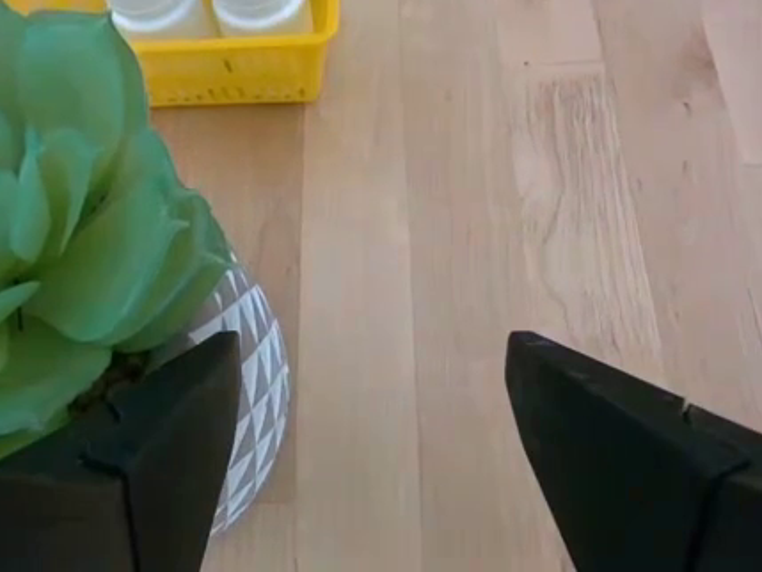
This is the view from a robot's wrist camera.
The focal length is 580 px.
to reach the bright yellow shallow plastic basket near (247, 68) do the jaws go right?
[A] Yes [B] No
[B]
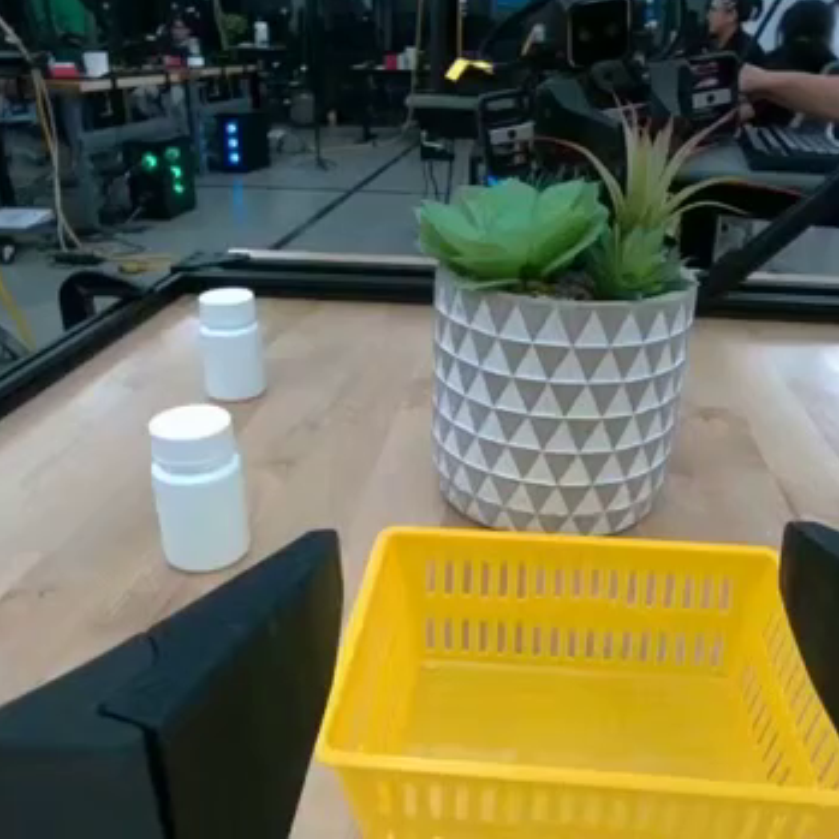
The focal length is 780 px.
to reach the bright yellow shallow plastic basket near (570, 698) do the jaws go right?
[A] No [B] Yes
[B]
